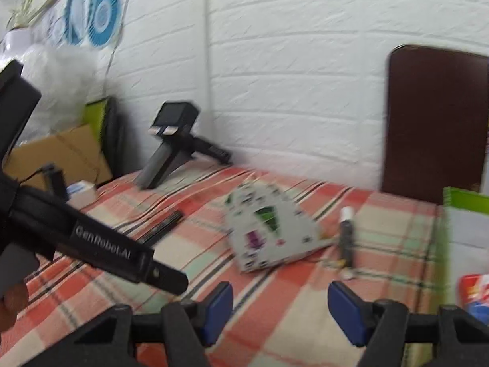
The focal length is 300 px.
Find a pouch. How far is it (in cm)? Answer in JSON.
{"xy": [269, 230], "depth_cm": 30.7}
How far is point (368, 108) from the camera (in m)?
0.453
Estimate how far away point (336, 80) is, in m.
0.458
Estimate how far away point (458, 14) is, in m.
0.316
